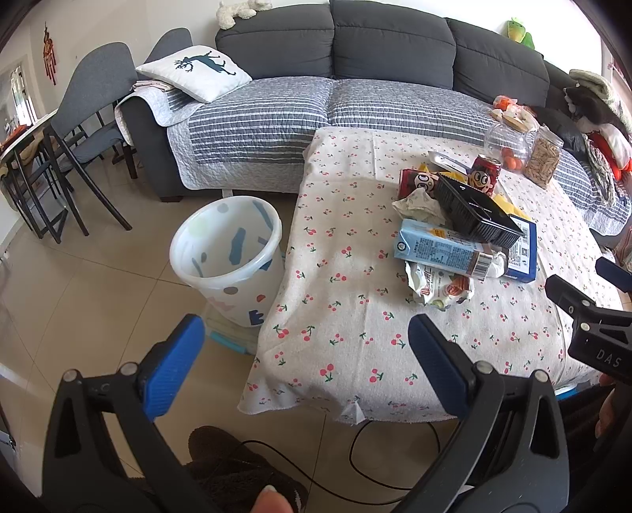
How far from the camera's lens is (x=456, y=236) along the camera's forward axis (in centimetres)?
25.0

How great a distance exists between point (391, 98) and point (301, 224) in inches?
22.39

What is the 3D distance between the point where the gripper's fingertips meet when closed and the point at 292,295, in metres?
0.145

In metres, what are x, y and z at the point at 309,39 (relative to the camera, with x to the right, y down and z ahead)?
(0.015, -0.942, 0.795)

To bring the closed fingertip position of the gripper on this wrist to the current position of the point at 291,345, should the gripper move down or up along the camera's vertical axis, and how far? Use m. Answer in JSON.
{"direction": "down", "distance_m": 0.064}

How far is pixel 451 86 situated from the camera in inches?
31.45

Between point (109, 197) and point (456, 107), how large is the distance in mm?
1795

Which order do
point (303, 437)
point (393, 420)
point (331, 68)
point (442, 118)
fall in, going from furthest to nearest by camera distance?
point (331, 68), point (442, 118), point (303, 437), point (393, 420)

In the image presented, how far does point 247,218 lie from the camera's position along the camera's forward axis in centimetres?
44.5

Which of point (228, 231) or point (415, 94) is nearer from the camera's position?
point (228, 231)

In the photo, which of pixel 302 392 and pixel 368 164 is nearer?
pixel 302 392

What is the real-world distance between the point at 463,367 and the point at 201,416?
1.935 ft

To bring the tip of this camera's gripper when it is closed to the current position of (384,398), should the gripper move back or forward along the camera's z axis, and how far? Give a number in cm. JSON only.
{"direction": "forward", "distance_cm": 5.7}

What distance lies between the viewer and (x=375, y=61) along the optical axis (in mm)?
796

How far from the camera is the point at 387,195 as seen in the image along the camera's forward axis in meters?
0.377

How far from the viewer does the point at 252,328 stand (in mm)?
445

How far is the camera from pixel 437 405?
0.176 meters

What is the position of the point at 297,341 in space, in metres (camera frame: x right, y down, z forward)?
(-0.009, 0.094, 0.233)

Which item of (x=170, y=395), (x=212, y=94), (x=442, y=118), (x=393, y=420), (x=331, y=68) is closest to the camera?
(x=170, y=395)

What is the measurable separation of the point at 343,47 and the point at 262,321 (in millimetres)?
1122

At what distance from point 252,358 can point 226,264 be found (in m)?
0.236

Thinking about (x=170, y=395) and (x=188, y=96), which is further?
(x=188, y=96)

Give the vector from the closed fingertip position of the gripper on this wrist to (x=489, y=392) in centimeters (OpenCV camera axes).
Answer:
(5.7, 0.9, -8.2)

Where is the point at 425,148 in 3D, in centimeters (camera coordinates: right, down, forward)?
(28.4, -23.8, 49.2)

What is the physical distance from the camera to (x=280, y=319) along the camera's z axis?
25.5 centimetres

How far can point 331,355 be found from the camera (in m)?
0.218

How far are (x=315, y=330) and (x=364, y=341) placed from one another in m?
0.051
